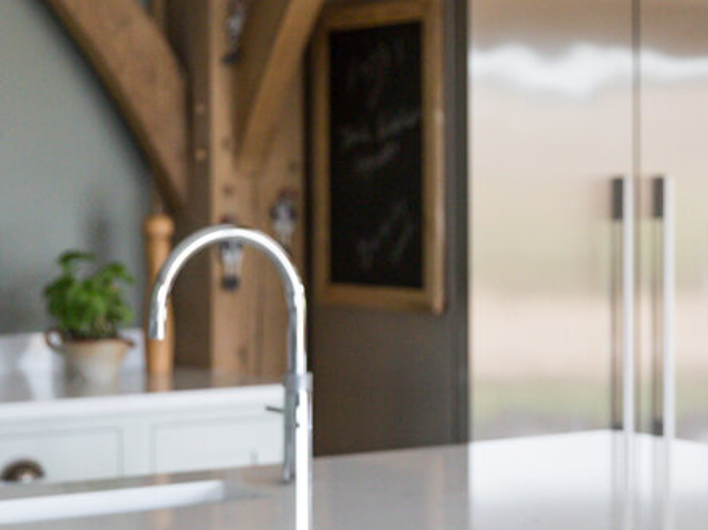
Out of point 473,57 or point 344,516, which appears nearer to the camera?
point 344,516

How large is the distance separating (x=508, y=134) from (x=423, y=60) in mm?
263

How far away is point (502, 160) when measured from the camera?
3898 mm

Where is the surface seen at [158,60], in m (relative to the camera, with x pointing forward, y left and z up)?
(4.24, 0.45, 0.47)

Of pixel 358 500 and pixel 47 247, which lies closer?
pixel 358 500

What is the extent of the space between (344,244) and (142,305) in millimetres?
514

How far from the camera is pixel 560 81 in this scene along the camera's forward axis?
3952 mm

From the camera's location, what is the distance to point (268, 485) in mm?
2479

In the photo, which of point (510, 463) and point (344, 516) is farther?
point (510, 463)

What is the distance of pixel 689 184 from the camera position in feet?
13.5

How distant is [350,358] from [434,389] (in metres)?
0.35

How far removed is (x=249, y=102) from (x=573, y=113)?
767 mm

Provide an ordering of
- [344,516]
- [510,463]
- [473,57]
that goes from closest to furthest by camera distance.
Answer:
[344,516]
[510,463]
[473,57]

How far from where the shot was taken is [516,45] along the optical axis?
12.8ft

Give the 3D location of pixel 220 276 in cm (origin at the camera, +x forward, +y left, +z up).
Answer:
(432, 32, -3)

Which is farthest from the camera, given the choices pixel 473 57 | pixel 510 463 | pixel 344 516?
pixel 473 57

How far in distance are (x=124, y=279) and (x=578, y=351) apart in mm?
1030

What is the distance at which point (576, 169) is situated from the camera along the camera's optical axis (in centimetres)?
398

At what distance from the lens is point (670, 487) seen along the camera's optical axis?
240cm

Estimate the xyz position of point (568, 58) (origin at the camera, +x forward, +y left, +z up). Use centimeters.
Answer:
(396, -48, 46)

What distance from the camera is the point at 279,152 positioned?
444cm

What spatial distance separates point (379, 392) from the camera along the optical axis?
4192mm

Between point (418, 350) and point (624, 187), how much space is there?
599mm
